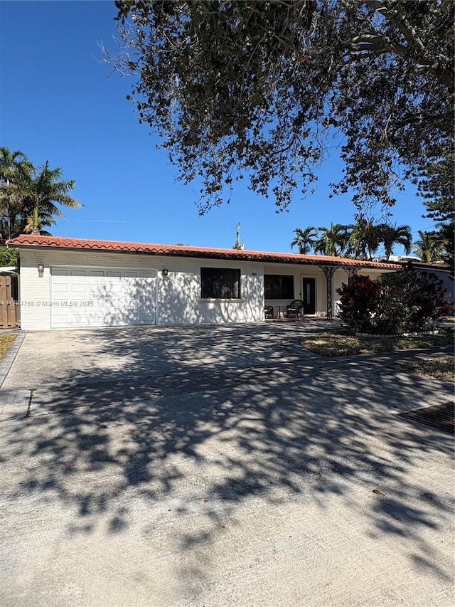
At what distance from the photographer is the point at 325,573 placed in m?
2.02

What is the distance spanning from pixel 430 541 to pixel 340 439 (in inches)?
62.3

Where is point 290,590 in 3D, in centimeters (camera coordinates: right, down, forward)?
(32, 147, 189)

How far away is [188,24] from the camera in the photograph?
4426mm

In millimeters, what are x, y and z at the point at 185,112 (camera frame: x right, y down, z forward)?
(-720, -3299, 6414)

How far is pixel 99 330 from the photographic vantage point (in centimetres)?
1320

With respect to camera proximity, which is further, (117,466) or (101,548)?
(117,466)

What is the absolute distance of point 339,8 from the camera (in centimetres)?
571

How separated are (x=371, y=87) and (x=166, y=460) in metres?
7.58

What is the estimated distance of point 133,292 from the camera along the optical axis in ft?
48.8

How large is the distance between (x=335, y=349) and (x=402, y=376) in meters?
2.66

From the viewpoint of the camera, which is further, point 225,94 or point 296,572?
point 225,94

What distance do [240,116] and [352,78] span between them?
9.75 ft

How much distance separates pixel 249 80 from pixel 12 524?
569 cm

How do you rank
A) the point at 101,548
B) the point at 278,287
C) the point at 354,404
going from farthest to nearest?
the point at 278,287 > the point at 354,404 > the point at 101,548

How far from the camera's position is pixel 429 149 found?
7883mm

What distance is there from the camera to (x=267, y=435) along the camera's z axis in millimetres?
3930

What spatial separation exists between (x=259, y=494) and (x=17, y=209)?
31.2 metres

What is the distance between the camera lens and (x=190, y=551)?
218 centimetres

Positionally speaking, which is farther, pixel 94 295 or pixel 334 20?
pixel 94 295

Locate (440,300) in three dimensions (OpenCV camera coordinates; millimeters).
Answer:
(6965, -93, 12117)

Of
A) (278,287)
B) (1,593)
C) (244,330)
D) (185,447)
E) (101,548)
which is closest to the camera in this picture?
(1,593)

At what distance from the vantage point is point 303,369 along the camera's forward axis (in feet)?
22.7
